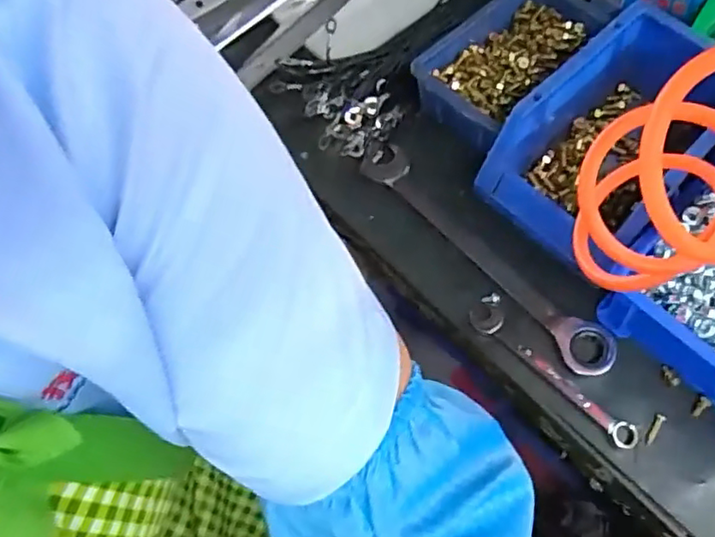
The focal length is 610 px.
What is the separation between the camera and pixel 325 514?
24.8 cm

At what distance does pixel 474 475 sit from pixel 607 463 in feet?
0.412

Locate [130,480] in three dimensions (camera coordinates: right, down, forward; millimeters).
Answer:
(-80, 79, 253)

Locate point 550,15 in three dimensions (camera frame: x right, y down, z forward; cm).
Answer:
(15.6, -20.2, 46.2)

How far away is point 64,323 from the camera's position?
17.3cm

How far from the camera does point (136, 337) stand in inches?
7.52

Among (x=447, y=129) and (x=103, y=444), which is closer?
(x=103, y=444)

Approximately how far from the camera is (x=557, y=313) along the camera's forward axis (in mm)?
392

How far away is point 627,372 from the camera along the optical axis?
36.8cm

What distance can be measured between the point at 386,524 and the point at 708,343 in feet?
0.667

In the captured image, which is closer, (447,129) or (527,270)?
(527,270)

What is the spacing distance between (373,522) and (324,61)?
37.5 centimetres

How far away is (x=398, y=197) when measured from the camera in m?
0.452

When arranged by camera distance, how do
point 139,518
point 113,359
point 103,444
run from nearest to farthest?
point 113,359
point 103,444
point 139,518

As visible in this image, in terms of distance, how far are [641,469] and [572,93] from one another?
256mm

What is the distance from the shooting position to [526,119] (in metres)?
0.385

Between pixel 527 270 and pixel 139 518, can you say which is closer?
pixel 139 518

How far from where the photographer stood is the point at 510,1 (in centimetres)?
46.9

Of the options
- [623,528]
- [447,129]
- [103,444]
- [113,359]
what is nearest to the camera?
[113,359]

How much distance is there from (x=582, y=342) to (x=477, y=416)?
0.135m

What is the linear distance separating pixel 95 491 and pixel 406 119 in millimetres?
331

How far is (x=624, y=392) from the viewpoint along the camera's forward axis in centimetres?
36.1

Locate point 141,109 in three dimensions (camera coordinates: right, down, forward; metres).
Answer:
(-0.054, -0.043, 0.180)
